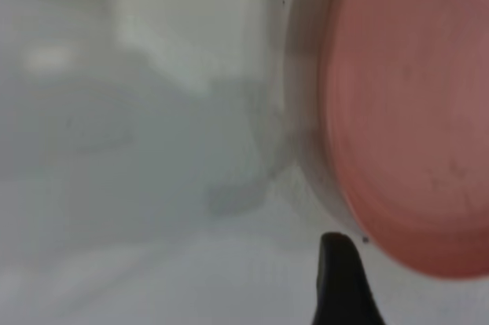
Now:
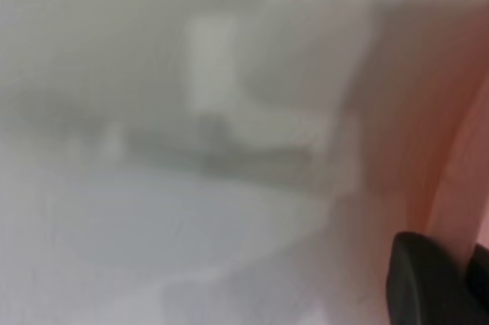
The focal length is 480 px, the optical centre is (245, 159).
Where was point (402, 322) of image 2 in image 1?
on the gripper
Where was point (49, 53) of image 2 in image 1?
out of view
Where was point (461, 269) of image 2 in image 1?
on the gripper
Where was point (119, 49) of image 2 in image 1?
out of view
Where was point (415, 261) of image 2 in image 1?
on the gripper
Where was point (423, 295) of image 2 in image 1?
on the gripper
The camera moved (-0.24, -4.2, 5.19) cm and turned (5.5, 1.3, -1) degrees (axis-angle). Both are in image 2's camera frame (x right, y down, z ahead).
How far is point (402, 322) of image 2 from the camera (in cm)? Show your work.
Same point in image 1: it moves with the camera, so can't triangulate
Depth ≈ 11.5 cm
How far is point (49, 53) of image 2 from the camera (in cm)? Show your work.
Same point in image 1: out of view, so can't triangulate
Depth ≈ 11.3 cm
